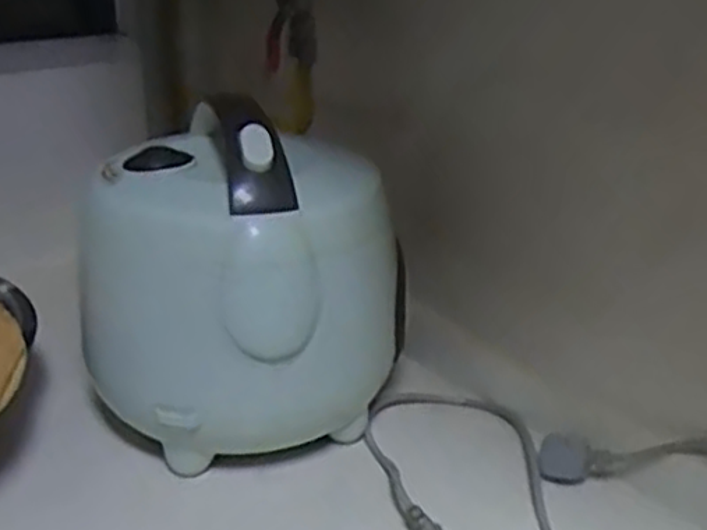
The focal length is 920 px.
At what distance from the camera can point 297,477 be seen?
72.0cm

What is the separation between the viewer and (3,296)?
797 mm

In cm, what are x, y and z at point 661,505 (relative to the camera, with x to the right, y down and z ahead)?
(22.8, 17.8, 68.0)

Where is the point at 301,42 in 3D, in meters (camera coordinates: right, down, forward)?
(-0.047, -0.201, 0.832)

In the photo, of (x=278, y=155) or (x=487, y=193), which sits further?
(x=487, y=193)

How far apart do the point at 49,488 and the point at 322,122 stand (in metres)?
0.43

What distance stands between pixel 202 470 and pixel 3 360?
0.566ft

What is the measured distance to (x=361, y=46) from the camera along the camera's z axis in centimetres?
89.9

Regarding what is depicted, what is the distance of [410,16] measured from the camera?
0.93 meters

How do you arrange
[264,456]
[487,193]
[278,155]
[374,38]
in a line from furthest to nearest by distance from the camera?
[487,193]
[374,38]
[264,456]
[278,155]

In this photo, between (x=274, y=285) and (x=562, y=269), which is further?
(x=562, y=269)

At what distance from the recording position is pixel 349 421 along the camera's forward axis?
74.9 centimetres

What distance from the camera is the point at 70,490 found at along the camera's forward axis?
692 millimetres

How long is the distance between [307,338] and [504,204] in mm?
439

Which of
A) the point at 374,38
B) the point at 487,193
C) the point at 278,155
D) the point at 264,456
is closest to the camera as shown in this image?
the point at 278,155

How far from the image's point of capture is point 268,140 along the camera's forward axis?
646 millimetres

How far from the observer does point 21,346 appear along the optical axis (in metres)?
0.70

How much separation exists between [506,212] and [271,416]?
452mm

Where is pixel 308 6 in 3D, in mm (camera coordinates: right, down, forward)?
(-39, -228, 811)

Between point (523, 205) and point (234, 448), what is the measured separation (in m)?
0.48

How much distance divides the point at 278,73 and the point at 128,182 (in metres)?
0.21

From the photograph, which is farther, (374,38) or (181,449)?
(374,38)

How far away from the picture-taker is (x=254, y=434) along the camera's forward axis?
709mm
